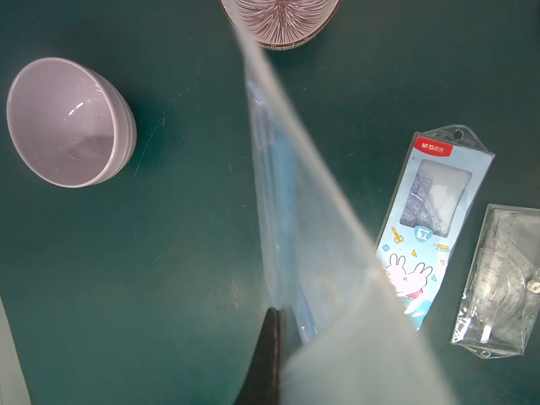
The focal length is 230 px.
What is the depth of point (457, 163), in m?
0.250
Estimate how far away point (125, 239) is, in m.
0.310
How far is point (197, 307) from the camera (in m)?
0.318
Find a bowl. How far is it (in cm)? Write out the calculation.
Location: (70, 120)
Opposite edges: (28, 165), (107, 81)
Size in the image = √((107 − 28)² + (165 − 81)²) = 115 px
Actual size ≈ 12.0 cm
Depth = focal length × actual size ÷ size in the image = 230 × 12.0 ÷ 115 = 24.0 cm
